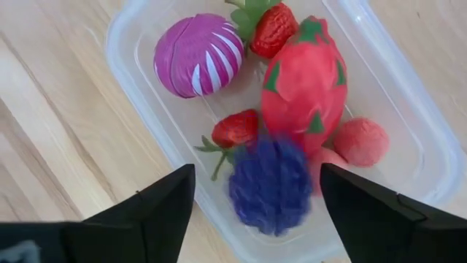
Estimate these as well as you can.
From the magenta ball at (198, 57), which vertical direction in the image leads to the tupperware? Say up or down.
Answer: down
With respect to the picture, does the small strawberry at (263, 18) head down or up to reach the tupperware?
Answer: down
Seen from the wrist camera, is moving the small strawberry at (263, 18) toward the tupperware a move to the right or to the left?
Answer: right
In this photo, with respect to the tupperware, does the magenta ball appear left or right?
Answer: left
